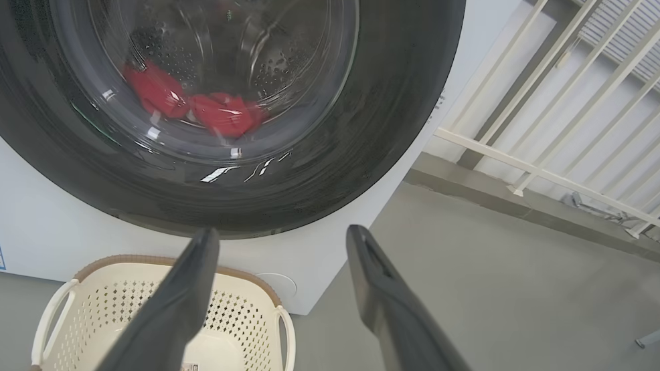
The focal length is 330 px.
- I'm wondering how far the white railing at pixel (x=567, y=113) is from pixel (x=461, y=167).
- Straight line: 46.3 centimeters.
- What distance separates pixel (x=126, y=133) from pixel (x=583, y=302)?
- About 165.6 centimeters, straight-line.
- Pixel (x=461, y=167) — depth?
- I'd say 163.9 centimeters.
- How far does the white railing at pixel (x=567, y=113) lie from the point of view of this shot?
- Close to 147.7 centimeters.
